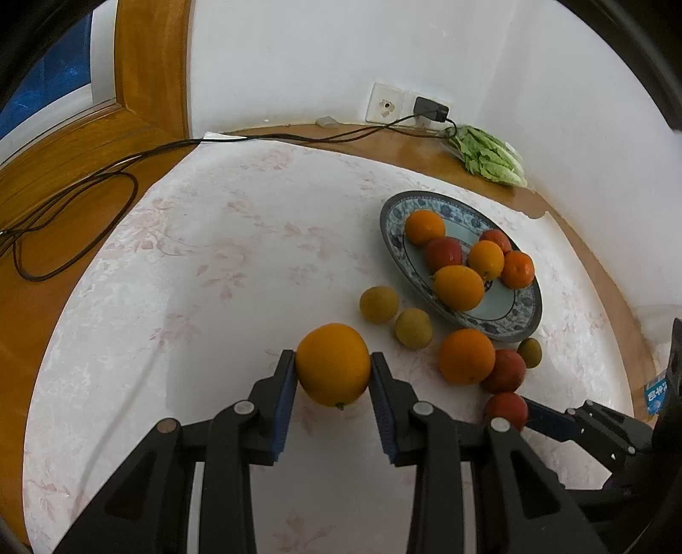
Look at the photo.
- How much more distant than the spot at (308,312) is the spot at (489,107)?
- Depth difference is 352 mm.
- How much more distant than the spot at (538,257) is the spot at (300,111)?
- Depth difference is 99 mm.
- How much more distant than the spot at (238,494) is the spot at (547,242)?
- Depth difference is 271 mm.
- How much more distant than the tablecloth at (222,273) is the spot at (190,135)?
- Depth difference is 130 mm.
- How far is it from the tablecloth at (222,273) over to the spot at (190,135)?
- Roughly 286 mm in a straight line.
